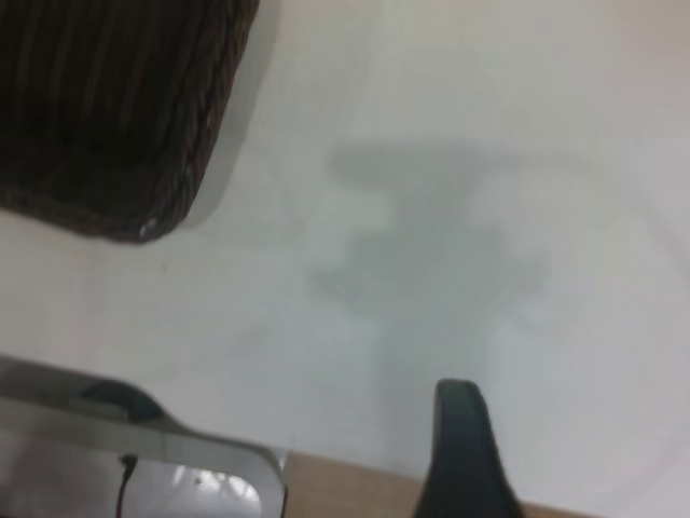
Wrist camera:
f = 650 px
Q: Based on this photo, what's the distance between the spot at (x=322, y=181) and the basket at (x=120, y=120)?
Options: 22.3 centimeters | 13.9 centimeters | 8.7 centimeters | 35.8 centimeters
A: 13.9 centimeters
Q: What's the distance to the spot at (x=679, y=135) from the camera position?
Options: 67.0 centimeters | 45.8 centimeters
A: 45.8 centimeters
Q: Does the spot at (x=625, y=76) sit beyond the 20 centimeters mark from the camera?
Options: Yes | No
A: Yes
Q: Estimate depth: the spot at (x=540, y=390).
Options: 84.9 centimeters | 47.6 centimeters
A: 47.6 centimeters
